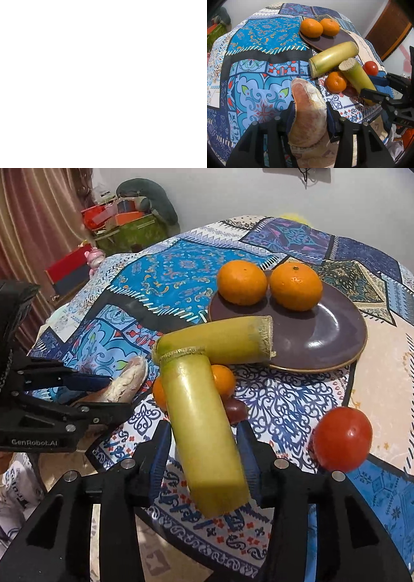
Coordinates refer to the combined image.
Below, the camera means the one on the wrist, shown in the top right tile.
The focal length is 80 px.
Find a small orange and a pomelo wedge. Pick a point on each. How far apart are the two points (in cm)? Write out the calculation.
Small orange: pixel (336, 81), depth ≈ 12.0 cm
Pomelo wedge: pixel (307, 109), depth ≈ 10.1 cm
Offset in the image plane ≈ 5.8 cm
Depth offset = 12.0 - 10.1 = 1.9 cm
Total distance = sqrt(offset in the image plane^2 + depth offset^2) = sqrt(5.8^2 + 1.9^2) = 6.1 cm
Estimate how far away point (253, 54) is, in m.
0.123
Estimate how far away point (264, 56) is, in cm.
13.4
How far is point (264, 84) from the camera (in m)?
0.106
